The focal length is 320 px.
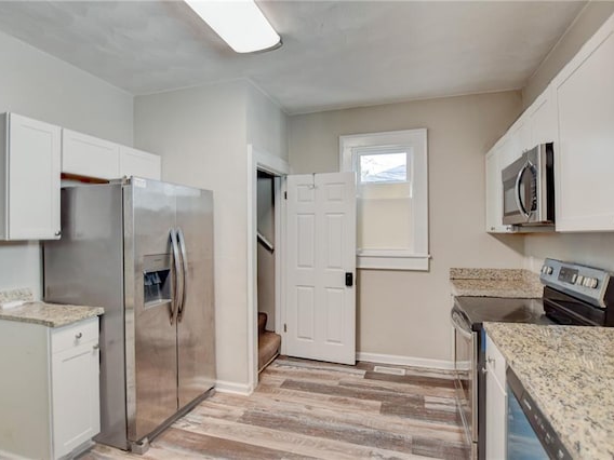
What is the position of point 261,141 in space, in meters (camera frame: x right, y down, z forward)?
(-0.44, -0.84, 3.09)

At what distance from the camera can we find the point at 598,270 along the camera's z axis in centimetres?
161

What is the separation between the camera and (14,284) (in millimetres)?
2127

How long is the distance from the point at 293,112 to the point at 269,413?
9.88 feet

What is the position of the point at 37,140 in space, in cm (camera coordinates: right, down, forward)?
(-170, -56, 204)

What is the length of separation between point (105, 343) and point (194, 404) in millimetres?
925

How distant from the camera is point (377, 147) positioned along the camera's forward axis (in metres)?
3.50

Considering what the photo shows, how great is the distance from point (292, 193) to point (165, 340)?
194cm

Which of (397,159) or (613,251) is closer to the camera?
(613,251)

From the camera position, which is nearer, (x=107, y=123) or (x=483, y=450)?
(x=483, y=450)

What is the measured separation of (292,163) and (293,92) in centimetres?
84

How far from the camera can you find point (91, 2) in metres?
1.85

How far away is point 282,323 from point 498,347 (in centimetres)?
260

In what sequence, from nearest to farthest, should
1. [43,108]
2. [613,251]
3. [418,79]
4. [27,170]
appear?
[613,251], [27,170], [43,108], [418,79]

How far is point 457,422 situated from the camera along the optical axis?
2.36 meters

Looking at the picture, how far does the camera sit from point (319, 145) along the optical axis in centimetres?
367

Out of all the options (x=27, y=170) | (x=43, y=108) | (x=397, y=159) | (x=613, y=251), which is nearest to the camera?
(x=613, y=251)

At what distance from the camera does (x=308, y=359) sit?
11.6 ft

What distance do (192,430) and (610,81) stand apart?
3.01 metres

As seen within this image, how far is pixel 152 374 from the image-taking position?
86.4 inches

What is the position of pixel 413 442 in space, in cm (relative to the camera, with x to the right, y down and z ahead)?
(71, 141, 216)

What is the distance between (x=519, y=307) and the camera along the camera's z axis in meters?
2.10
